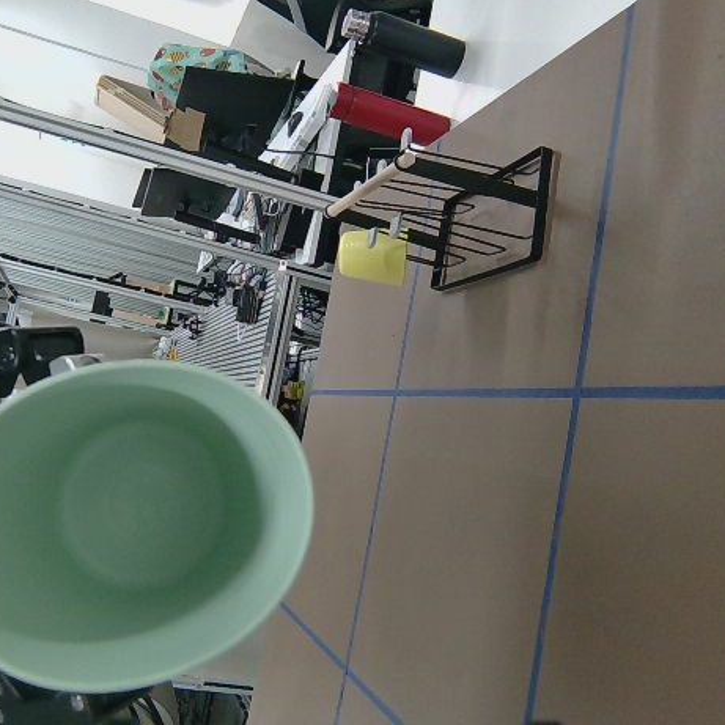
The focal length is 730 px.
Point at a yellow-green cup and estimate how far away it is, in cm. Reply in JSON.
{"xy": [120, 519], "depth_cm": 21.7}
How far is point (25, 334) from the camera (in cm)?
25.4
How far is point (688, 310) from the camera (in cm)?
57.8
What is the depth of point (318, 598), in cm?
119.7
